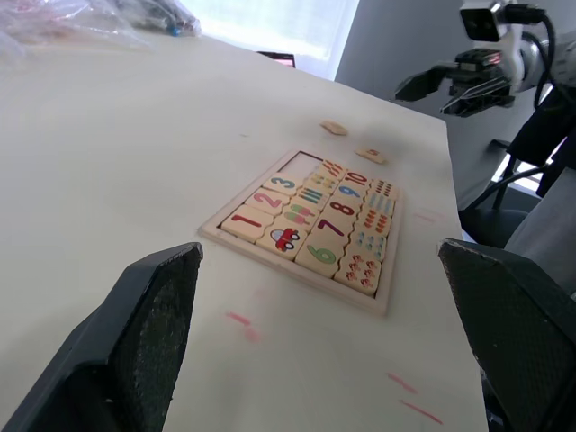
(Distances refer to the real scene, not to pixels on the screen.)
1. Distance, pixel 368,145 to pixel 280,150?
About 15.5 centimeters
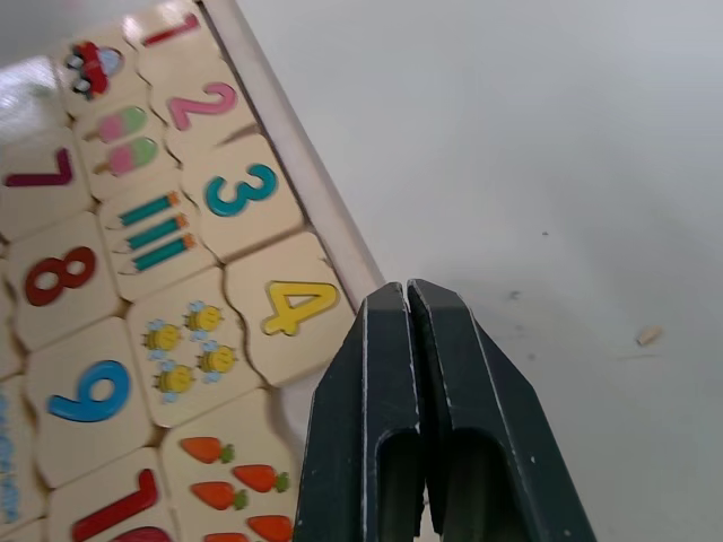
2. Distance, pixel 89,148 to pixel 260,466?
About 11.4 centimeters
